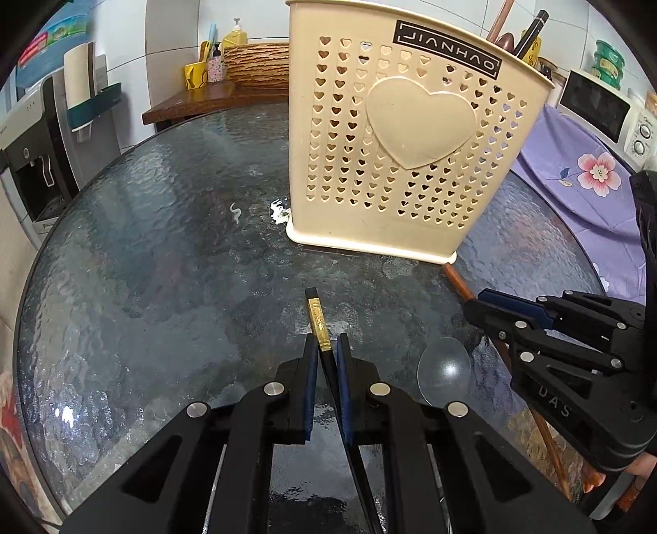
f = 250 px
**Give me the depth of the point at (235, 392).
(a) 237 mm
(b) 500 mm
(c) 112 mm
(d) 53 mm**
c

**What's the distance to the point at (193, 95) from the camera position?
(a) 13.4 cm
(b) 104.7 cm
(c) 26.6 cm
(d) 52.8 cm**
d

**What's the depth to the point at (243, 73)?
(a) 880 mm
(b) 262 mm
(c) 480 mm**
c

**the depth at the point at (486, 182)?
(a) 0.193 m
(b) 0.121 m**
b

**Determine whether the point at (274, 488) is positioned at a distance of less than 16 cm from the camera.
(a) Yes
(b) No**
a

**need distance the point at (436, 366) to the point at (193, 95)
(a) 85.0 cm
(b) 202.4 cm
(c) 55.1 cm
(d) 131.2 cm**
a

